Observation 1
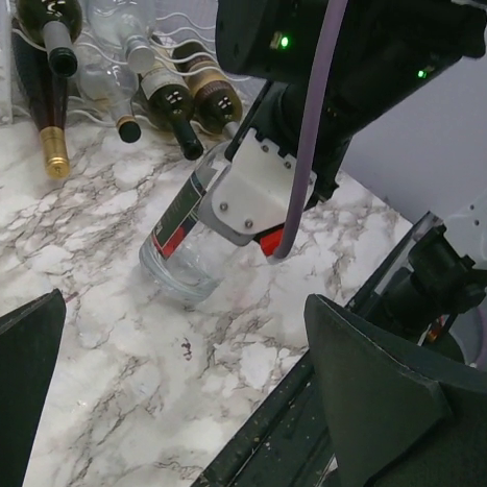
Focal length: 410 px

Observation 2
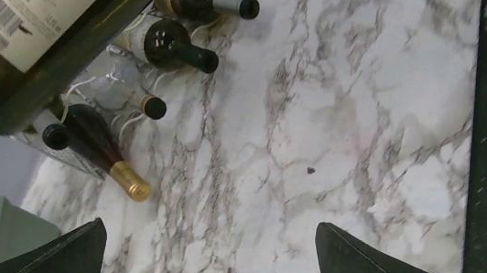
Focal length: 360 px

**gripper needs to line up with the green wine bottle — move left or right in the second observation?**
Left

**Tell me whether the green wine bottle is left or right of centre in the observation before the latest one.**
Left

